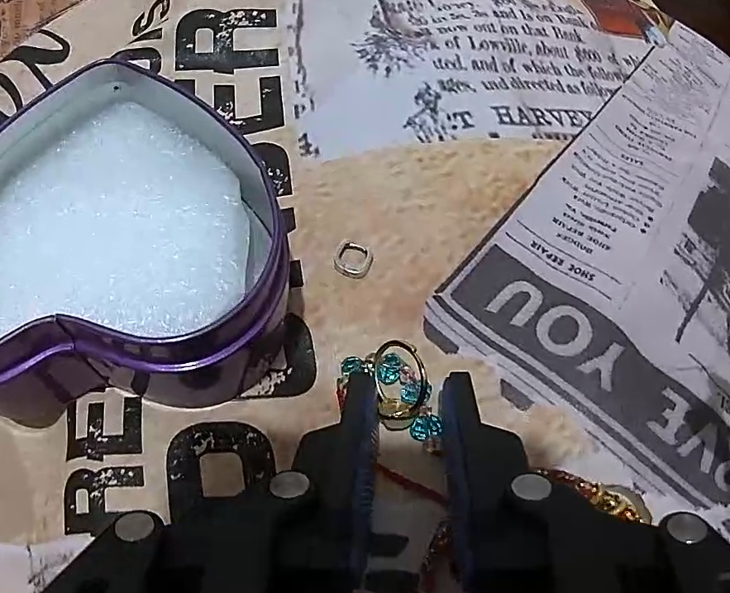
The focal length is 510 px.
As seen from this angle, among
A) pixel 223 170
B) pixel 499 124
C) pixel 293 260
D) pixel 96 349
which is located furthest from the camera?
pixel 499 124

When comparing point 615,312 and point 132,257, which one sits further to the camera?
point 615,312

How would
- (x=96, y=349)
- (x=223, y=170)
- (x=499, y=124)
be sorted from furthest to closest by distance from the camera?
(x=499, y=124), (x=223, y=170), (x=96, y=349)

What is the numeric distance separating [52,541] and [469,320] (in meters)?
0.13

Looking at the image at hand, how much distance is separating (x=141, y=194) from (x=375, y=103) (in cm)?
9.3

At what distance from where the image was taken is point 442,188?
159mm

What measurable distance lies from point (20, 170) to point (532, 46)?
20.3cm

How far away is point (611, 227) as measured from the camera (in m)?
0.15

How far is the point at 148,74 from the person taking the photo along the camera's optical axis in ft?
0.42

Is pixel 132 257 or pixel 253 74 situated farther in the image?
pixel 253 74

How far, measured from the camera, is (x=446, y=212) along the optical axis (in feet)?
0.51

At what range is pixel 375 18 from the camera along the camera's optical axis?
192 millimetres

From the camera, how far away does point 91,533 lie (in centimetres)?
9.5

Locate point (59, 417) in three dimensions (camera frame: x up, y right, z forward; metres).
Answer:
(-0.033, -0.081, 0.115)

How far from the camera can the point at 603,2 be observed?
0.732 feet

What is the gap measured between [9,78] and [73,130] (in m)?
0.10

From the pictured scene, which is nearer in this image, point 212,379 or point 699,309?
point 212,379

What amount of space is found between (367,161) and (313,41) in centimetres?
6.6

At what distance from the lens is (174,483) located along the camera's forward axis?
10.6cm

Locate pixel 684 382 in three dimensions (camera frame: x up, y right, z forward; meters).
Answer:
(-0.027, 0.094, 0.128)

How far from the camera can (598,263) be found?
148 mm

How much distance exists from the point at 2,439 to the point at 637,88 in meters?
0.28

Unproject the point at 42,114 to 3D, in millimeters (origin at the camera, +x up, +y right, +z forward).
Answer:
(51, -98, 122)
